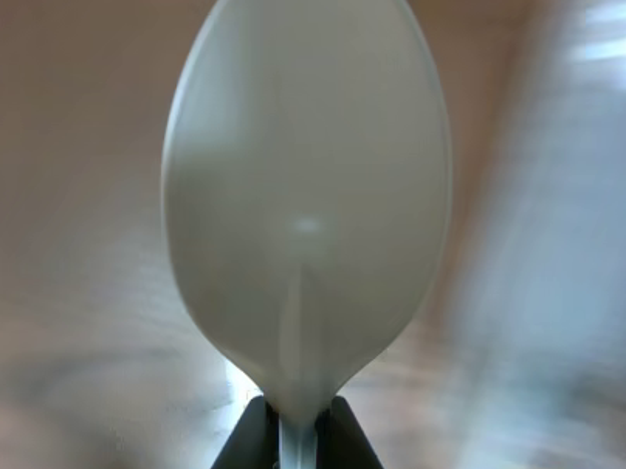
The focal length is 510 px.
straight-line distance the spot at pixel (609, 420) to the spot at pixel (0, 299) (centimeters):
32.9
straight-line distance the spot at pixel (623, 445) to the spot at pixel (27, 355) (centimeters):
32.7
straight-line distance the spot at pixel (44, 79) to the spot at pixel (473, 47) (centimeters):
19.4
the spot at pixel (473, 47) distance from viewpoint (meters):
0.234
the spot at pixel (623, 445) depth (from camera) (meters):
0.285
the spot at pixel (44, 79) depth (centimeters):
21.9
